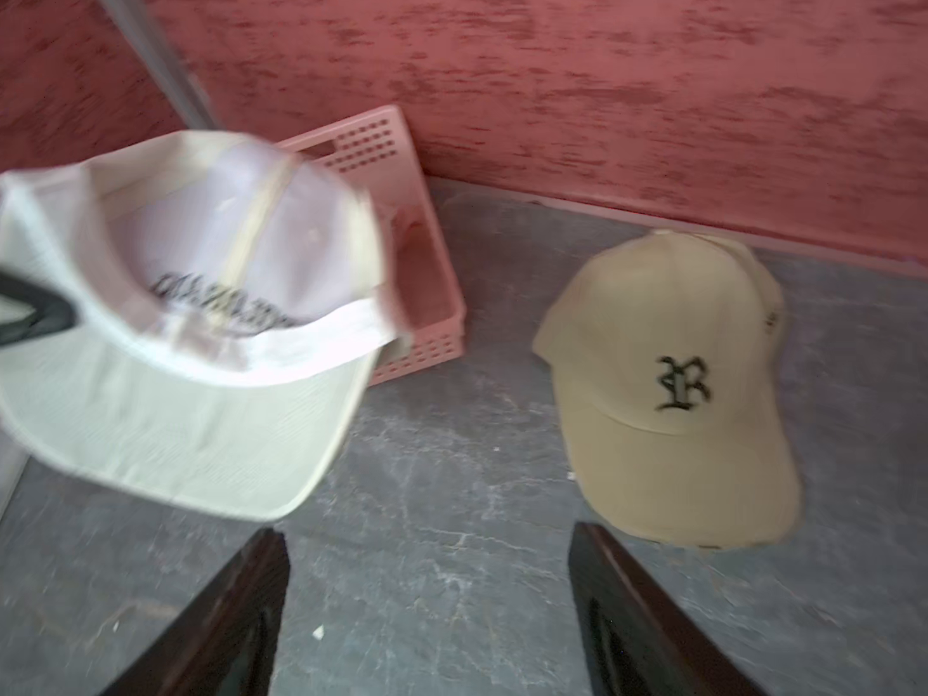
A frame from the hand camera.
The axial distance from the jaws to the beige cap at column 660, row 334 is 22 cm.
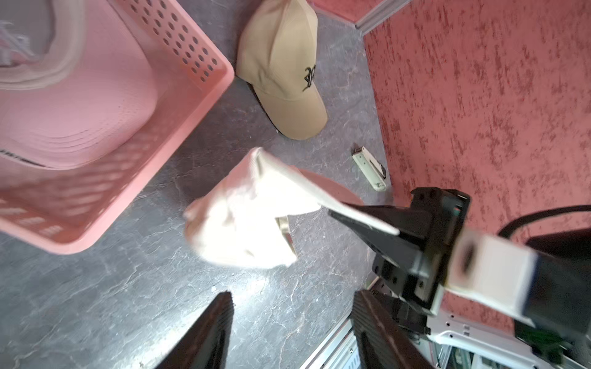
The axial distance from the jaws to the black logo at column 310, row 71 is 38 cm.
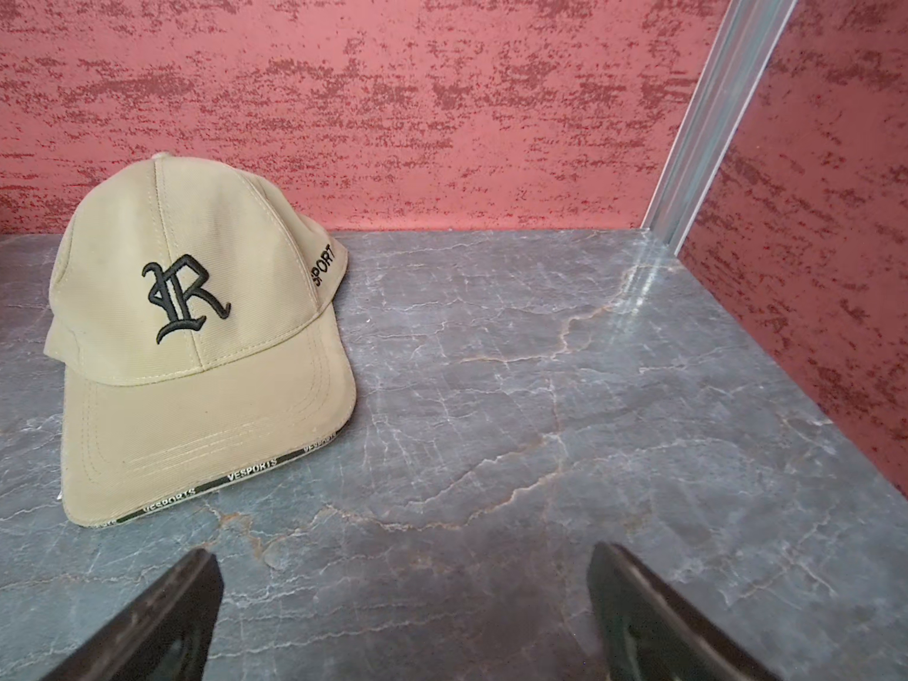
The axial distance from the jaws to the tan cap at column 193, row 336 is 14 cm.
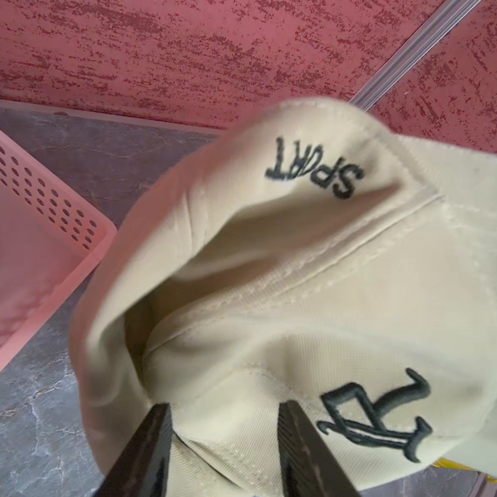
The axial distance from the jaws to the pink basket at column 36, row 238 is 22 cm.
